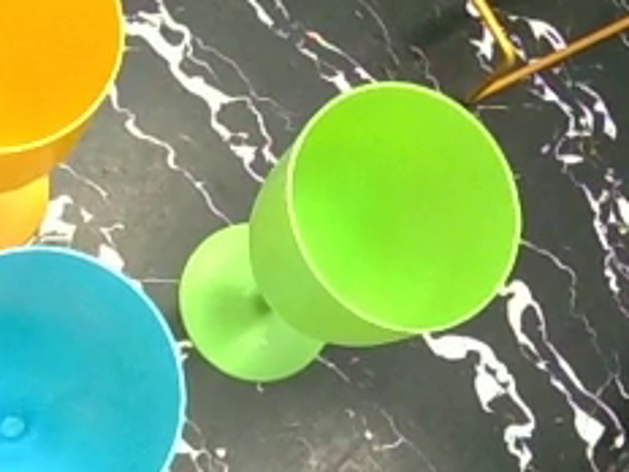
Prompt: I'm curious how wide the green cup at pixel [378, 240] is. Answer in a sentence.
Response: The green cup at pixel [378, 240] is roughly 3.0 inches across.

Prompt: Between the blue cup at pixel [42, 362] and the green cup at pixel [378, 240], how far is it? Answer in a sentence.
Response: Between the green cup at pixel [378, 240] and the blue cup at pixel [42, 362], the distance is 5.3 inches.

Prompt: In this picture, how far from the camera is the blue cup at pixel [42, 362]? Answer in a sentence.
Response: The range from the camera to the blue cup at pixel [42, 362] is 14.9 inches.

